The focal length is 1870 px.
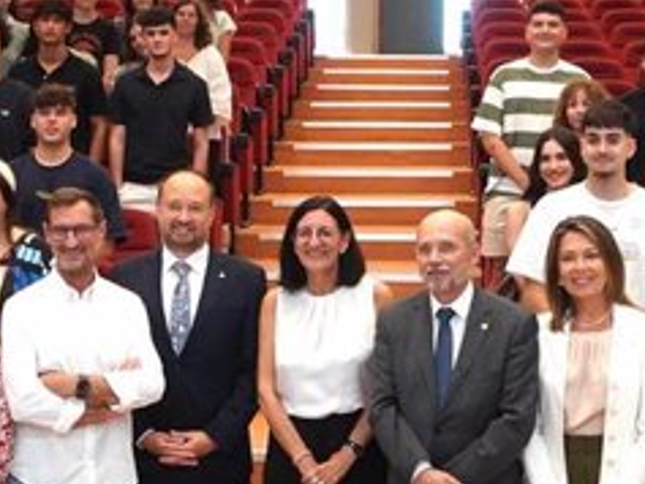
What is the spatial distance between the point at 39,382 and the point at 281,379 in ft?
2.01

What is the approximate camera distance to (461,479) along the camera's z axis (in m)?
4.42

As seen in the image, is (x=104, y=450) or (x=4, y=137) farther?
(x=4, y=137)

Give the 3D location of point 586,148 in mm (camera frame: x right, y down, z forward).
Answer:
(730, -260, 5185)

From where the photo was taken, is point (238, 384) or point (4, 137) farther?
point (4, 137)

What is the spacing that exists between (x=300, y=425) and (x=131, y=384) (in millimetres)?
448

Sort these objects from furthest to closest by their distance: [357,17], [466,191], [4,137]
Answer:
1. [357,17]
2. [466,191]
3. [4,137]

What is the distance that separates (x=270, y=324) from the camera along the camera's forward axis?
15.4 ft

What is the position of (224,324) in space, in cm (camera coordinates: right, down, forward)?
(-25, 21, 476)

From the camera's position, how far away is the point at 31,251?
498cm

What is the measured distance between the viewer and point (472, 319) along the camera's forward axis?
178 inches

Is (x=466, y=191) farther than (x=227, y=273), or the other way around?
(x=466, y=191)

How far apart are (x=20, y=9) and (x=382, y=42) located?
25.6ft

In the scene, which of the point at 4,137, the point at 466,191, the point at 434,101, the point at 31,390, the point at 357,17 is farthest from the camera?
the point at 357,17

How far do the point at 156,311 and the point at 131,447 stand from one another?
14.0 inches

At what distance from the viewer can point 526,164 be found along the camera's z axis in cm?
694

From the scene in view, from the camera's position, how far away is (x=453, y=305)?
15.0 ft

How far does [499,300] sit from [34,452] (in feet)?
3.90

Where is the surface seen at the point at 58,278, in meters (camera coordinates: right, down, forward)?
(-0.65, 0.09, 4.59)

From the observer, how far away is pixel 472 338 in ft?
14.7

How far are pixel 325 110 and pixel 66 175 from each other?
19.6 feet

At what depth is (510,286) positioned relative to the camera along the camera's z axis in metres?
5.69

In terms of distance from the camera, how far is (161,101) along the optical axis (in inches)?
300
